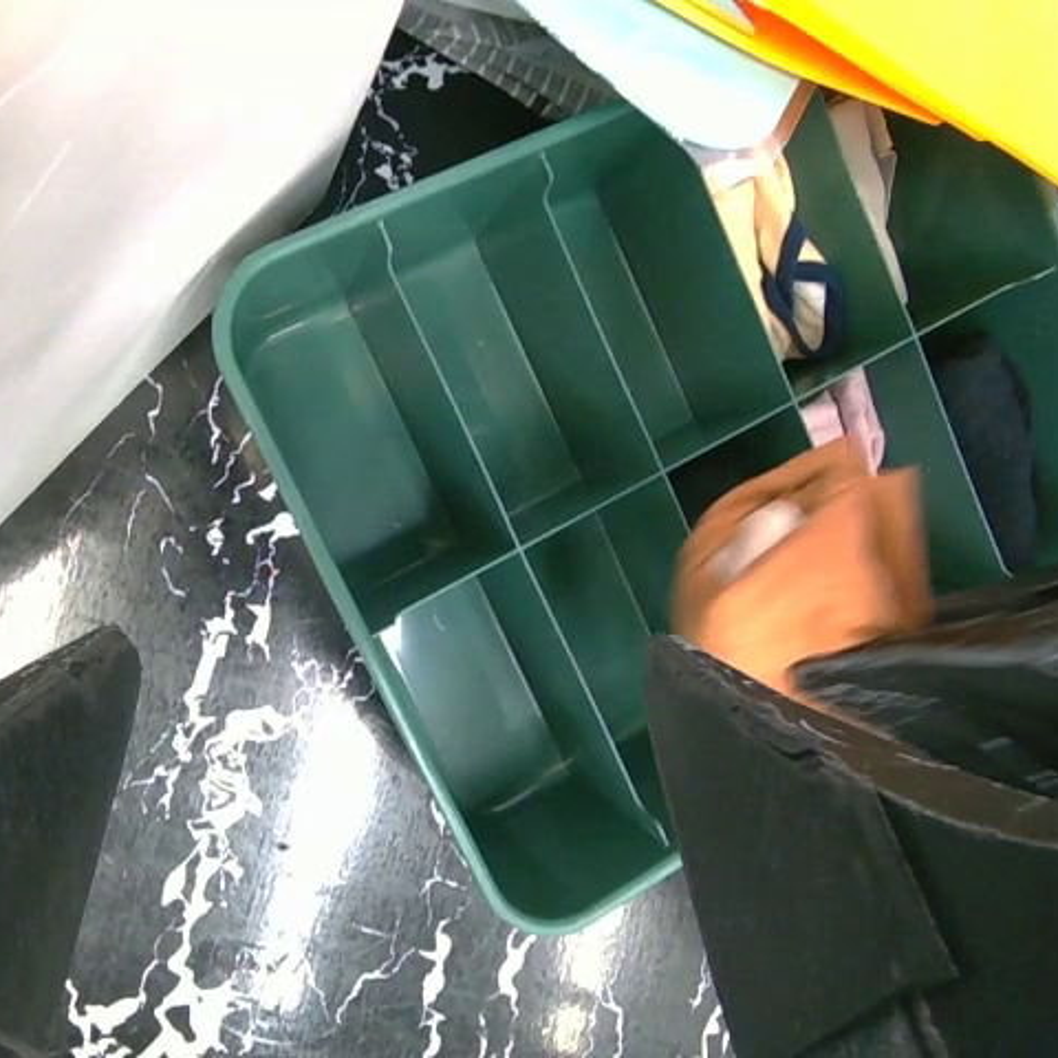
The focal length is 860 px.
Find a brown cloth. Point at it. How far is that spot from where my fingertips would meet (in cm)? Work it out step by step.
Where the fingertips would meet: at (393, 649), depth ≈ 14.9 cm
Brown cloth: at (838, 583), depth ≈ 23.7 cm
Ahead = object depth − fingertip depth = 23.7 − 14.9 = 8.8 cm
Right of the fingertips ≈ 12.3 cm
Down from the fingertips ≈ -0.7 cm
Distance = √(ahead² + right² + down²) = √(8.8² + 12.3² + (-0.7)²) = 15.1 cm
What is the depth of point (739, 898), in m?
0.106
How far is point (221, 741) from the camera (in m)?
0.334
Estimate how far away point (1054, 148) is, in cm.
26.8
